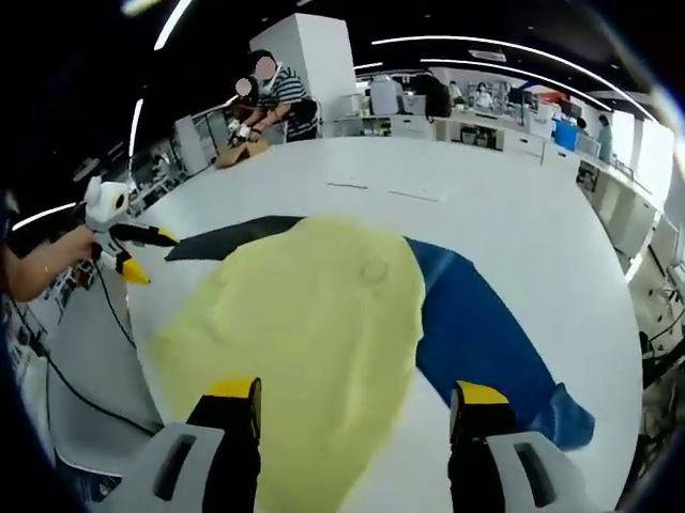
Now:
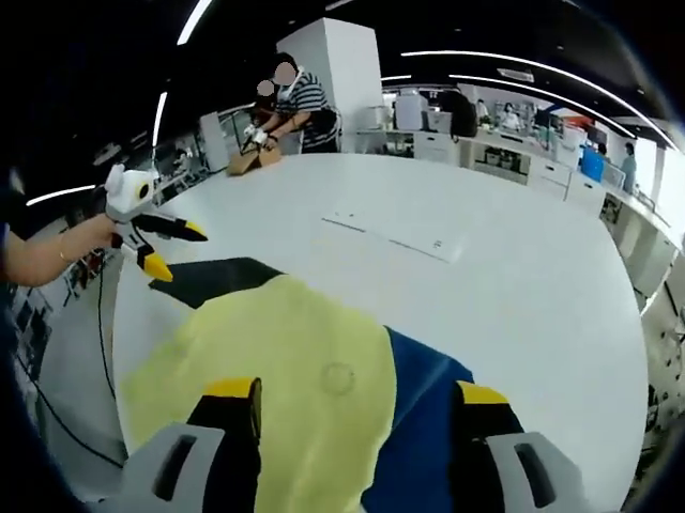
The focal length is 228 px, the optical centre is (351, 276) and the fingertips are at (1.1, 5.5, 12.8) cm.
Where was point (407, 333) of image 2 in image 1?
[419, 240]
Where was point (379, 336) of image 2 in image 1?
[398, 240]
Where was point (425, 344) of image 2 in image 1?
[432, 244]
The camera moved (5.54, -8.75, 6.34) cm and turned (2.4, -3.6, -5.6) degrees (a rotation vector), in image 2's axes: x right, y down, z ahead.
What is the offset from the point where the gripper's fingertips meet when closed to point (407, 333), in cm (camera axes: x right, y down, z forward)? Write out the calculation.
Match in image 1: (419, 240)
Lens distortion: small
Corrected for the turn = (419, 240) rotated by (-2.4, 3.6, 5.6) degrees = (437, 257)
Parallax in y = 257 - 333 = -76 px
Pixels from centre = 257 - 276 = -19 px
Depth = (focal length × move down - pixels from centre × move ahead) / parallax = (228 × (-8.75) - (-19) × 6.34) / (-76) = (-1995 - (-120.46)) / (-76) = -1874.54 / (-76) = 24.7 cm
Right of the camera ≈ 6.3 cm
Down from the camera ≈ 6.5 cm
Offset = (right, down, depth) - fingertips = (6.3, 6.5, 24.7) - (1.1, 5.5, 12.8) = (5.2, 1.0, 11.9) cm
Is that point where the fingertips would close? no
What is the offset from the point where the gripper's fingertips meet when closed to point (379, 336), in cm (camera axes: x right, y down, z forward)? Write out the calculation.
Match in image 1: (398, 240)
Lens distortion: small
Corrected for the turn = (398, 240) rotated by (-2.4, 3.6, 5.6) degrees = (416, 255)
Parallax in y = 255 - 336 = -81 px
Pixels from centre = 255 - 276 = -21 px
Depth = (focal length × move down - pixels from centre × move ahead) / parallax = (228 × (-8.75) - (-21) × 6.34) / (-81) = (-1995 - (-133.14)) / (-81) = -1861.86 / (-81) = 23.0 cm
Right of the camera ≈ 2.9 cm
Down from the camera ≈ 6.3 cm
Offset = (right, down, depth) - fingertips = (2.9, 6.3, 23.0) - (1.1, 5.5, 12.8) = (1.8, 0.8, 10.2) cm
Is that point where the fingertips would close? no
